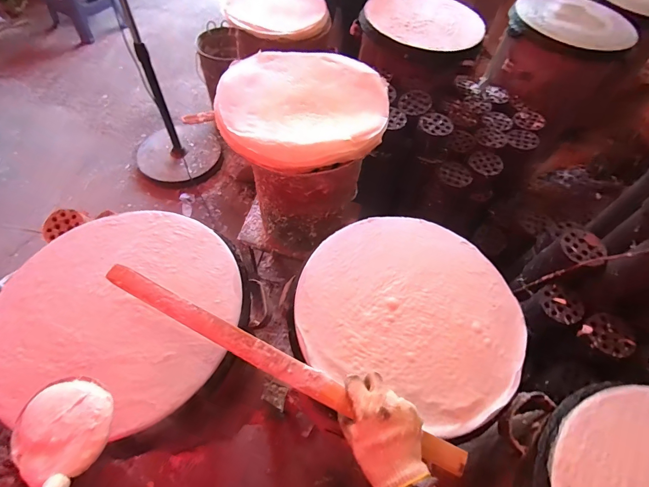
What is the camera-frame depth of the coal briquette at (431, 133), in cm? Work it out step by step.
Opposite edges: (439, 113), (425, 159)
True span across the line of sight ≈ 14.5 cm
Span in the image = √((439 − 425)² + (159 − 113)²) = 48 px
Focal length ≈ 350 px
Depth = focal length × true span / span in the image = 350 × 14.5 / 48 = 105.7 cm
